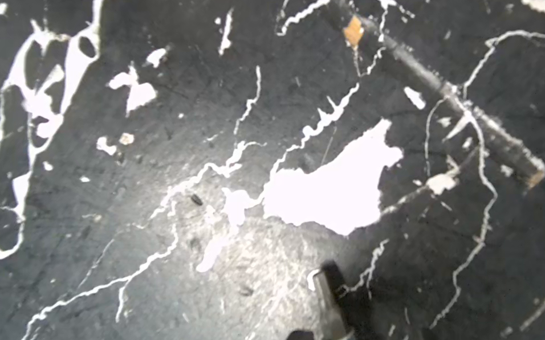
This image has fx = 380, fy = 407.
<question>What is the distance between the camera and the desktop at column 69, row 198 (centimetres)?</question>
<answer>14.0 centimetres.</answer>
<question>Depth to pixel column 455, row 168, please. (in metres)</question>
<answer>0.097 metres.</answer>
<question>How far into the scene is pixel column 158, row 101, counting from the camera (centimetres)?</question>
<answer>12.6 centimetres.</answer>
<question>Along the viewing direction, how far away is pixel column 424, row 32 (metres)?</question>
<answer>0.096 metres.</answer>
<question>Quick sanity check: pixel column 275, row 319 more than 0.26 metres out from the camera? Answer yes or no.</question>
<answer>No.</answer>
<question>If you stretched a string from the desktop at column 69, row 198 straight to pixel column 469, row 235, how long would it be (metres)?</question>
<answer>0.123 metres.</answer>
